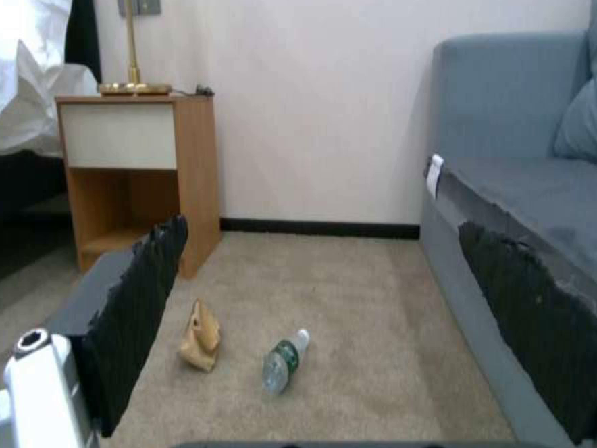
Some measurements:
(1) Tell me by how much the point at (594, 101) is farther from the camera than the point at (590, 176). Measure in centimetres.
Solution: about 19.3 centimeters
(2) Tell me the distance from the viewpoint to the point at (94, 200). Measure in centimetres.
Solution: about 115.3 centimeters
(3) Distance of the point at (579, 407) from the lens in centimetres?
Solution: about 7.5 centimeters
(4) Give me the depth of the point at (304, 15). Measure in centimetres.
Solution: about 126.5 centimeters
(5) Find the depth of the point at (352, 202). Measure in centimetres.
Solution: about 136.1 centimeters
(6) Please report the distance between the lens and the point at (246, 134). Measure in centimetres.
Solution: about 136.2 centimeters
